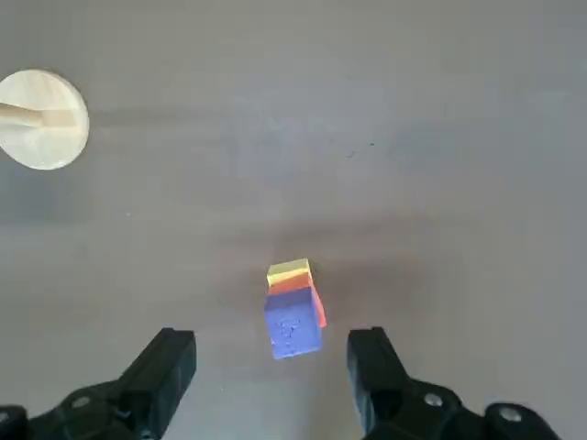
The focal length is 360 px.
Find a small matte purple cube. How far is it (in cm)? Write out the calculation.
Pixel: (292, 320)
Edges: (286, 292), (299, 354)
Span in the image = √((299 − 286)² + (354 − 292)²) = 63 px
True span ≈ 7.5 cm
Depth = focal length × true span / span in the image = 360 × 7.5 / 63 = 42.9 cm
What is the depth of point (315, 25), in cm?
52.0
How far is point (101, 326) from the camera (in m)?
0.600
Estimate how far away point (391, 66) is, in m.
0.528
